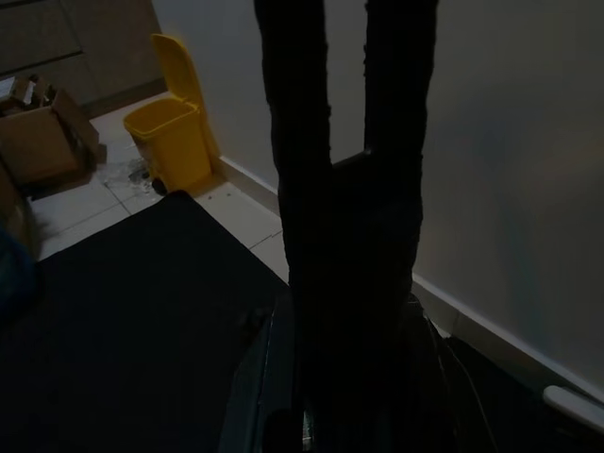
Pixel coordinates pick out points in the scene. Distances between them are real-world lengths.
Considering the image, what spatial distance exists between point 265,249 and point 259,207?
0.190 meters

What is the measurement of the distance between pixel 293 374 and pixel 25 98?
160.1 centimetres

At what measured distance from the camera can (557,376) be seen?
616 millimetres

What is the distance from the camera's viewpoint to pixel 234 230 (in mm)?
1093

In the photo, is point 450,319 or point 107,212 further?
point 107,212

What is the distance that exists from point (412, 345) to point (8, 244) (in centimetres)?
114.4

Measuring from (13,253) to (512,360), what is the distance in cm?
114.1

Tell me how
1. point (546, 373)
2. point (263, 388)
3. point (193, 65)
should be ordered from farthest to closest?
point (193, 65) > point (546, 373) > point (263, 388)

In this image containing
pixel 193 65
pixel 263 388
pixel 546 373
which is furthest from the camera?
pixel 193 65

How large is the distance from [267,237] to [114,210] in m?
0.539

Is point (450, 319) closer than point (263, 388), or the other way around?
point (263, 388)

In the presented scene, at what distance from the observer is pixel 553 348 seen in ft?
2.006

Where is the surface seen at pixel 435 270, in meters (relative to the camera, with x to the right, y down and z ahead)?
(0.252, 0.086, 0.741)

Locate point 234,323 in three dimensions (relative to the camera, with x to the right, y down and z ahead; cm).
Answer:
(-15.8, 21.7, 85.3)

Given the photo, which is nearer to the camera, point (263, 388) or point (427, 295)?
point (263, 388)

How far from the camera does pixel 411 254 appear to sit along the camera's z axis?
0.233 ft

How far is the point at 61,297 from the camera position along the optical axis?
95.6 centimetres

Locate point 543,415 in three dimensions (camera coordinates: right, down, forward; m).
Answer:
(0.410, 0.327, 0.653)

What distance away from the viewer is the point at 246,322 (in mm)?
802

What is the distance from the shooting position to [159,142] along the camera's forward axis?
1.133 m

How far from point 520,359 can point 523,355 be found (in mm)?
14

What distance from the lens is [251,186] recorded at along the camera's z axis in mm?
1167

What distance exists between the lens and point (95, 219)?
119.6 cm
